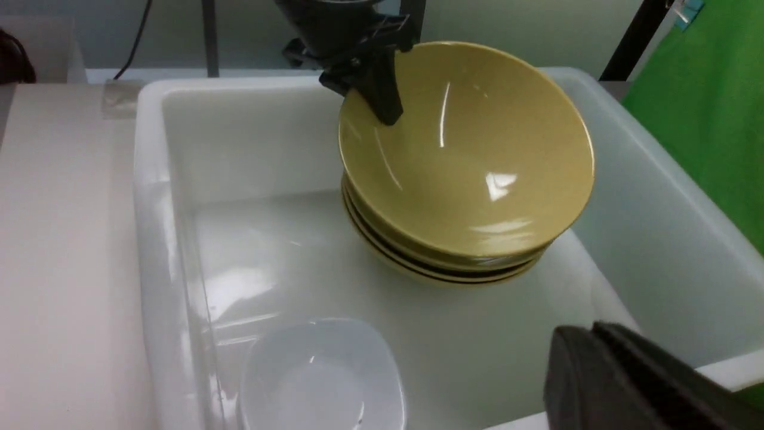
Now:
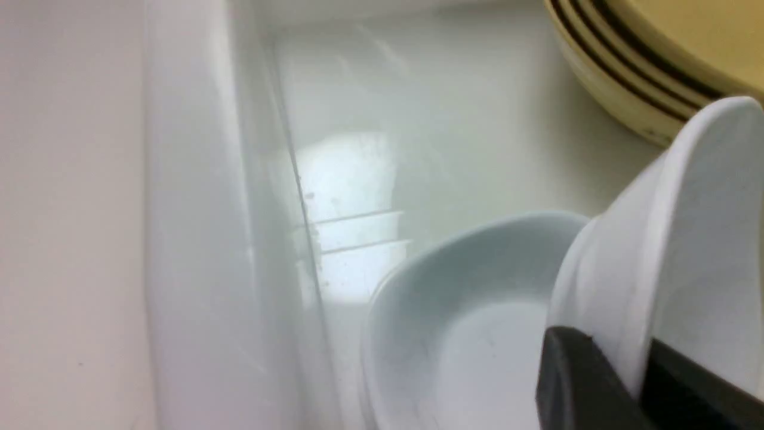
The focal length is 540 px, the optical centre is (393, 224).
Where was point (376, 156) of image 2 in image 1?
[254, 283]
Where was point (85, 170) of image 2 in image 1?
[67, 293]
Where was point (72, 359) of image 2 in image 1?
[59, 405]
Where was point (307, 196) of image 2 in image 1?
[211, 308]
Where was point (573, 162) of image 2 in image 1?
[371, 286]
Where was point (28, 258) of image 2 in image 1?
[29, 347]
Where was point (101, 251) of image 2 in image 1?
[77, 342]
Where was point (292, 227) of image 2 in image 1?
[200, 325]
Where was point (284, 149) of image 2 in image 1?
[197, 279]
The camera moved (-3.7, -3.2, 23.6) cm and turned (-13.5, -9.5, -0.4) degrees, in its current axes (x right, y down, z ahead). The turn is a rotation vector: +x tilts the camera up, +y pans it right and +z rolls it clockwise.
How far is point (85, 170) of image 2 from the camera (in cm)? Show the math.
In image 1: (67, 293)
Lens distortion: small
With the camera's turn undone = (67, 293) rotated by (13.5, 9.5, 0.4) degrees = (180, 163)
Disparity in x = 180 - 85 = 95 px
Pixels from centre = 180 - 393 = -213 px
Depth = (focal length * move right - pixels from centre * move ahead) / disparity = (540 * (-3.7) - (-213) * 23.6) / 95 = (-1998 - (-5026.8)) / 95 = 3028.8 / 95 = 31.9 cm
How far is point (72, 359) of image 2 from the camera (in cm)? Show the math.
In image 1: (59, 405)
Lens distortion: small
With the camera's turn undone = (59, 405) rotated by (13.5, 9.5, 0.4) degrees = (183, 261)
Disparity in x = 183 - 72 = 111 px
Pixels from centre = 183 - 393 = -210 px
Depth = (focal length * move right - pixels from centre * move ahead) / disparity = (540 * (-3.7) - (-210) * 23.6) / 111 = (-1998 - (-4956)) / 111 = 2958 / 111 = 26.6 cm
